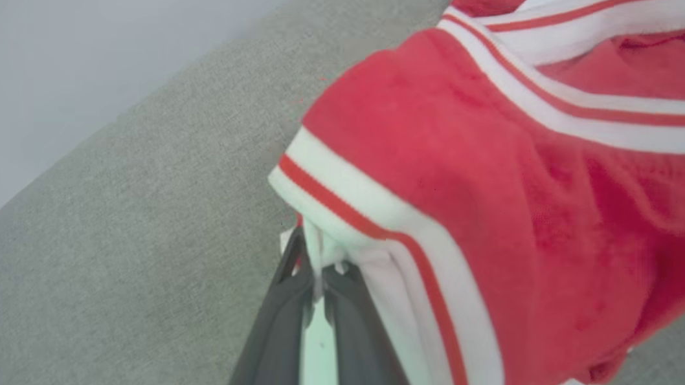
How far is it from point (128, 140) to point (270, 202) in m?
0.140

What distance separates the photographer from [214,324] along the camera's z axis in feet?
0.592

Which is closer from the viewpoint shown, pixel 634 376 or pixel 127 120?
pixel 634 376

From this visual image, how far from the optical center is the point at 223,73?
0.240 meters

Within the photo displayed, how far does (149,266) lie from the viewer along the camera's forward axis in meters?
0.199

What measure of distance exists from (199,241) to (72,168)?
14.9 centimetres

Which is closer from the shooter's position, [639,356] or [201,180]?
[639,356]

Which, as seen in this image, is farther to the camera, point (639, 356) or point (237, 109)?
point (237, 109)

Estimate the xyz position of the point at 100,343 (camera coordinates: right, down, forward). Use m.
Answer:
(-0.153, 0.096, 0.192)

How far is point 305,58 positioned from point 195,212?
5.25 inches

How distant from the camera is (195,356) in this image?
0.178m

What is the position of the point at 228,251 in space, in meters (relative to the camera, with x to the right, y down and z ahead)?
(-0.070, 0.036, 0.191)

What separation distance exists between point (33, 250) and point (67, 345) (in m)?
0.085

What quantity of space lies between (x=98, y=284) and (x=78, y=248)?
0.119 feet

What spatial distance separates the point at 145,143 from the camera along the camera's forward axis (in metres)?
0.232

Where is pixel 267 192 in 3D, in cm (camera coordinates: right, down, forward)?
(-4.7, 0.0, 19.8)

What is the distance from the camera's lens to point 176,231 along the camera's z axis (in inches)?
7.98

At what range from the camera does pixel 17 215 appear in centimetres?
24.4

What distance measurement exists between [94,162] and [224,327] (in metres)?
0.175

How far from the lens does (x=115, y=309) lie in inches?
7.72

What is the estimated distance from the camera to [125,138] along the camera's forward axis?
0.240 metres
